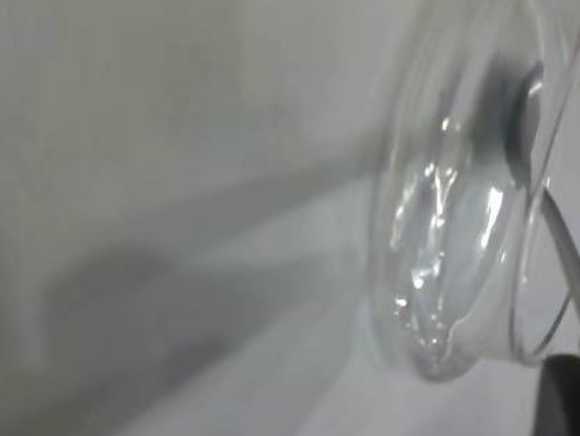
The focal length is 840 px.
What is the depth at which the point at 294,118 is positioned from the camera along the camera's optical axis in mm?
120

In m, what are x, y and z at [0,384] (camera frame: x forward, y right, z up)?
(0.085, -0.028, -0.016)

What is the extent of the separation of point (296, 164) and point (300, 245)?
0.014m

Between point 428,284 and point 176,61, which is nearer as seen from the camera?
point 176,61

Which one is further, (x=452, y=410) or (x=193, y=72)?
(x=452, y=410)

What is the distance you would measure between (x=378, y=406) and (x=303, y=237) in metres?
0.063

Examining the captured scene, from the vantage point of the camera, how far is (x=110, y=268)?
0.095 meters

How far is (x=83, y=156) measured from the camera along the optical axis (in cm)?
8.7

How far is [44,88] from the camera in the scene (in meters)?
0.081

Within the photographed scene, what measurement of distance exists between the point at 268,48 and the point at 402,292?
77 mm

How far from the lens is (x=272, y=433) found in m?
0.139

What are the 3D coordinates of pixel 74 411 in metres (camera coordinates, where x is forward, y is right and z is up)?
(0.095, -0.024, -0.022)

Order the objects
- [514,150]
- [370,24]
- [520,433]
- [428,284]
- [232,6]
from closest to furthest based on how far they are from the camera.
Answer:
[232,6], [370,24], [428,284], [514,150], [520,433]

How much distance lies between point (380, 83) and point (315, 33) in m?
0.024

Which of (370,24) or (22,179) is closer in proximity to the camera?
(22,179)

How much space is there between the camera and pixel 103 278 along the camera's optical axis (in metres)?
0.094

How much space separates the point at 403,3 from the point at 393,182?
3.3cm

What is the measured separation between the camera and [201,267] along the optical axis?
0.360ft

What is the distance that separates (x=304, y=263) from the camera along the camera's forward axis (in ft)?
0.439

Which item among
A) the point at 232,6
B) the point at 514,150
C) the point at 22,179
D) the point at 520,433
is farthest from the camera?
the point at 520,433

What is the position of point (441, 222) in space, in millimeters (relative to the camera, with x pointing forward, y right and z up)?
(184, 33, -1)

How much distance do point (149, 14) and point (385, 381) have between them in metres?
0.111

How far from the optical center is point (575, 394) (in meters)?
0.108
